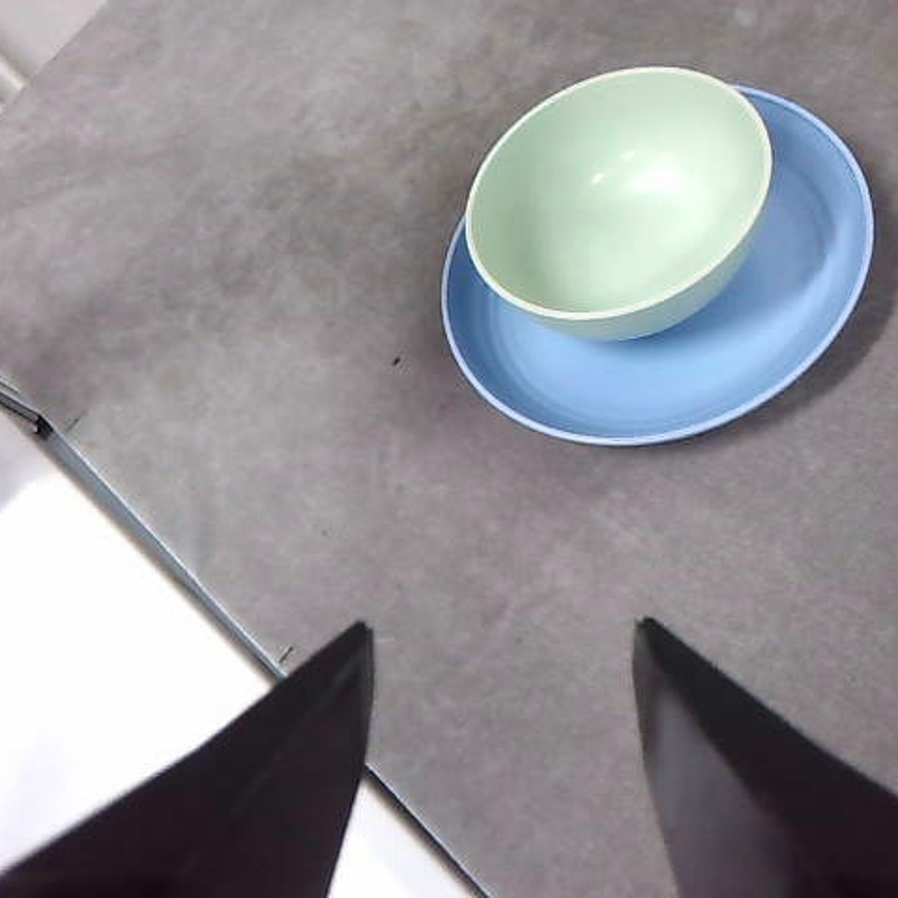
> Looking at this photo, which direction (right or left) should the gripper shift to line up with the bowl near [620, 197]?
Right
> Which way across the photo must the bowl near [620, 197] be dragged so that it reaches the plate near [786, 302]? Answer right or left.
Right
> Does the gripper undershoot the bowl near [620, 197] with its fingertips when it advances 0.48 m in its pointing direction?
No
